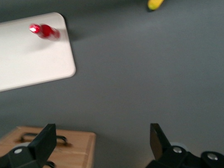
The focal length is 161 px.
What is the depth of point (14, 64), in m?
0.66
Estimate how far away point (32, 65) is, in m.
0.66
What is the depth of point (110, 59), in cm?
68.0
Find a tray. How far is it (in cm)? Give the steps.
Position in the image: (22, 59)
Edge pixels: (17, 20), (31, 85)
Apparent size = √((31 - 17)² + (85 - 20)²) = 66 px
Real size ≈ 26.9 cm
Depth = focal length · real size / apparent size = 161 · 26.9 / 66 = 65.6 cm
